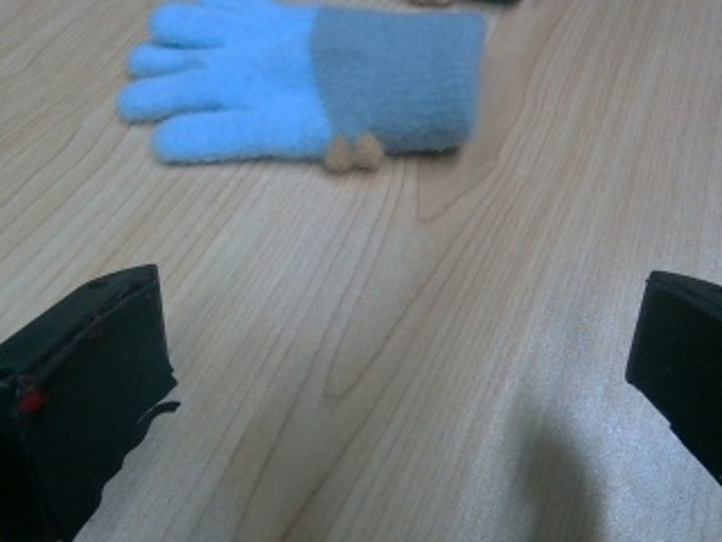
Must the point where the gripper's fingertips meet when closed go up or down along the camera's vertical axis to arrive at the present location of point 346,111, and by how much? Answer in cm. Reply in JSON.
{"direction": "up", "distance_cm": 5.8}

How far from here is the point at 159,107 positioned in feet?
0.56

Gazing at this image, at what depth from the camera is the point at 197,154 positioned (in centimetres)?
15.9

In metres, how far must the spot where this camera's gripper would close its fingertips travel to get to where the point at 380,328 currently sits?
0.01

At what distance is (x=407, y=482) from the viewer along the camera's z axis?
10.7cm

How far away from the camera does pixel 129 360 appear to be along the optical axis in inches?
3.03

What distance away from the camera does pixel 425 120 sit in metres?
0.15

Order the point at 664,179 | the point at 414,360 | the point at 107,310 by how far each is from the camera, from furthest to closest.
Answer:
the point at 664,179 → the point at 414,360 → the point at 107,310

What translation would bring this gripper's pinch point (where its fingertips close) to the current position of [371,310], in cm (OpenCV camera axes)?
(-0.5, 0.3, 1.6)

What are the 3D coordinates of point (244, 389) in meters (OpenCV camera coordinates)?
(-0.029, 0.029, 0.120)

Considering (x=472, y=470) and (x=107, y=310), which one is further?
(x=472, y=470)

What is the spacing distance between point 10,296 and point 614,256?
171mm

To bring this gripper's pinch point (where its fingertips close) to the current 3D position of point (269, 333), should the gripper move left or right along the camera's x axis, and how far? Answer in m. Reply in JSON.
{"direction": "left", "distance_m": 0.031}

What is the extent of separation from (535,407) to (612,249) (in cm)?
5.3

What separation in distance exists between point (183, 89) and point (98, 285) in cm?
11.4

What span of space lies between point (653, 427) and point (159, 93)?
0.589 ft

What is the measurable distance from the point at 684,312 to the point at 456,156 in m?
0.10

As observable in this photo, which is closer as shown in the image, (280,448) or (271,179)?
(280,448)

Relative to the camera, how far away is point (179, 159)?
0.526 feet

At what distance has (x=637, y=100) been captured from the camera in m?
0.17

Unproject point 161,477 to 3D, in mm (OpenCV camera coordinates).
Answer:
(-45, 47, 109)

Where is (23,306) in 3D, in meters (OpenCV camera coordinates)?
(-0.095, 0.010, 0.135)

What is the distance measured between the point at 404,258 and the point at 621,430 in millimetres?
67

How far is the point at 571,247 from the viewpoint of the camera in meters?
0.14

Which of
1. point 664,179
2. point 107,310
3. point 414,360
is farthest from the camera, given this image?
point 664,179

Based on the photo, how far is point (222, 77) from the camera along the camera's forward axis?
170mm
